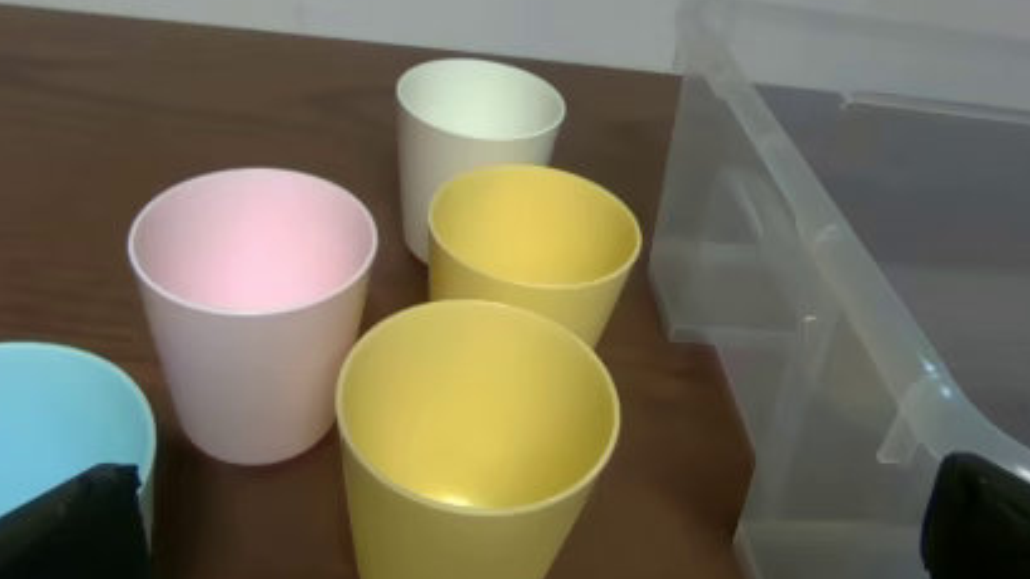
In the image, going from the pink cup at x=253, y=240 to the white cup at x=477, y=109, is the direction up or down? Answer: Up.
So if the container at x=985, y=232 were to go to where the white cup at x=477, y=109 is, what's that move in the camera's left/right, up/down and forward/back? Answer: Left by 27.5 centimeters / up by 6.0 centimeters / back by 5.5 centimeters.
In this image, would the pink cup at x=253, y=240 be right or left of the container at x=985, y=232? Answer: Left.
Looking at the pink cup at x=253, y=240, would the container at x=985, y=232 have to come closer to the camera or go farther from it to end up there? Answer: Closer.
